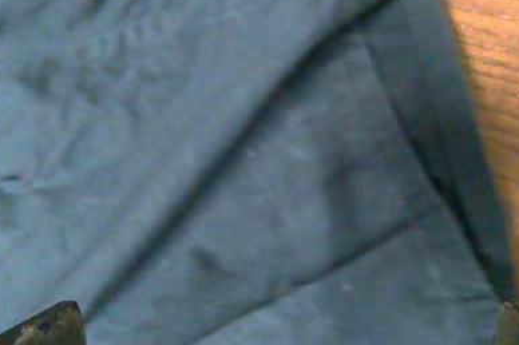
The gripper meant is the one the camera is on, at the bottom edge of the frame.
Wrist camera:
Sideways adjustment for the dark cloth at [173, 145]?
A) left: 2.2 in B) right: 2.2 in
A
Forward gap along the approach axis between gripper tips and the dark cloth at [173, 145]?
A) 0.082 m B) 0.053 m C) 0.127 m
C
